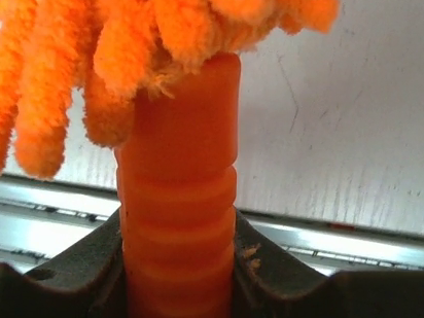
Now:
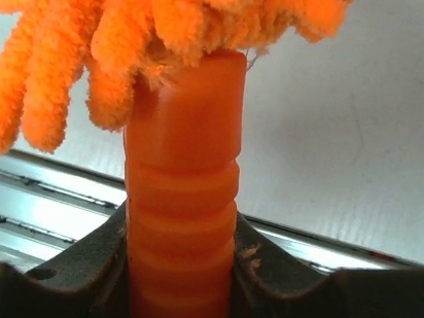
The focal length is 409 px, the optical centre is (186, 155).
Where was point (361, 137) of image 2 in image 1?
[295, 100]
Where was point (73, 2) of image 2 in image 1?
moved
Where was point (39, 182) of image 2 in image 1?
out of view
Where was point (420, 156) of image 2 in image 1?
[360, 113]
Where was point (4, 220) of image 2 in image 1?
out of view
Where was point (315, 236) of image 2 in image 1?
[263, 213]
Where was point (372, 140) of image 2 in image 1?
[306, 102]
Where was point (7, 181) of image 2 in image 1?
out of view
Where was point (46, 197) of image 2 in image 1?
out of view
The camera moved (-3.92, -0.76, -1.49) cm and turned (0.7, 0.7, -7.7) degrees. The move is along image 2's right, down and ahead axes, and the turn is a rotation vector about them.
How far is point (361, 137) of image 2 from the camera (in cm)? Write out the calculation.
In image 1: (295, 100)
Lens distortion: small
With the camera's turn undone = (295, 100) rotated by (-0.7, -0.7, 7.7) degrees = (296, 120)
Shift in x = 296 - 361 = -65 px
Pixels from centre = 296 - 186 = 110 px
Depth = (focal length * move right - pixels from centre * move ahead) / shift = (409 * (-3.92) - 110 * (-1.49)) / (-65) = (-1603.28 - (-163.9)) / (-65) = -1439.38 / (-65) = 22.1 cm
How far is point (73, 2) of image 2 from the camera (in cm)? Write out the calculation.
In image 1: it moved, so can't triangulate
Depth ≈ 6.6 cm
